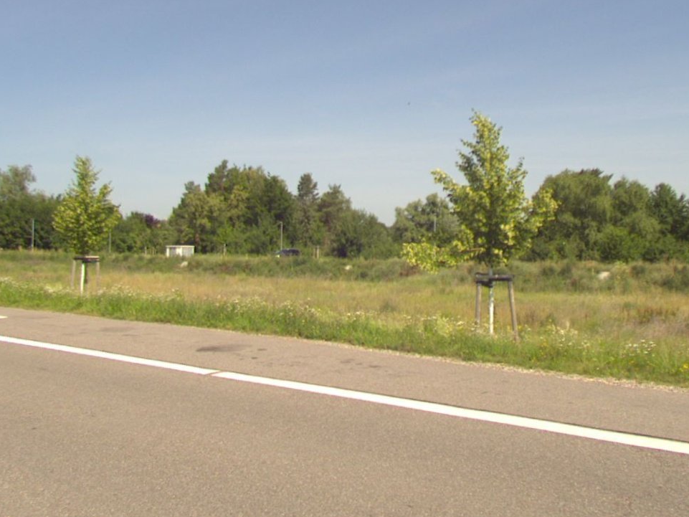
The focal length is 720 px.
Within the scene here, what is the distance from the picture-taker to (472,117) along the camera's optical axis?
40.9 ft

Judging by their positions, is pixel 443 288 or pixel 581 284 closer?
pixel 581 284

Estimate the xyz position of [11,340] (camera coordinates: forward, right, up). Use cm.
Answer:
(1071, -496, -117)

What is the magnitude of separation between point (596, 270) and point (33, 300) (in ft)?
144

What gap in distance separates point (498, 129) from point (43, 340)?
8.06 metres

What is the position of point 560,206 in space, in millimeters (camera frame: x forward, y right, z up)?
(11130, 3368, 791)

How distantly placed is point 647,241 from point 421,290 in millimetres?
31290

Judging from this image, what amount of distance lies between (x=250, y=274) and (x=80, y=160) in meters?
52.9

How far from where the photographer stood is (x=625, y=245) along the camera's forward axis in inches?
2532

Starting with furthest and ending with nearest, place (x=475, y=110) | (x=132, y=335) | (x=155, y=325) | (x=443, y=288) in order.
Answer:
(x=443, y=288), (x=155, y=325), (x=475, y=110), (x=132, y=335)

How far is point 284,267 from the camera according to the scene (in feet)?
234

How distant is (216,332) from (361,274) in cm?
5104

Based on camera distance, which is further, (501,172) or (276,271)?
(276,271)

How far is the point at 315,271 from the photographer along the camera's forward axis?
2668 inches

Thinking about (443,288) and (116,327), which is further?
(443,288)

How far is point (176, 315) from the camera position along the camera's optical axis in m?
13.9

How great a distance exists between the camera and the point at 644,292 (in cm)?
4841

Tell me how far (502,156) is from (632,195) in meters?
68.5

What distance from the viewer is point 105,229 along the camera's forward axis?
20.4 m

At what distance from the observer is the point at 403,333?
1097cm

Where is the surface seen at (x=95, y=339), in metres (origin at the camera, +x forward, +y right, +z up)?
(10.75, -3.71, -1.17)

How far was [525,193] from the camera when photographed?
11546mm

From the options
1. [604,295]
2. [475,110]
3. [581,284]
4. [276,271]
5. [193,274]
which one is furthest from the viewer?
[193,274]
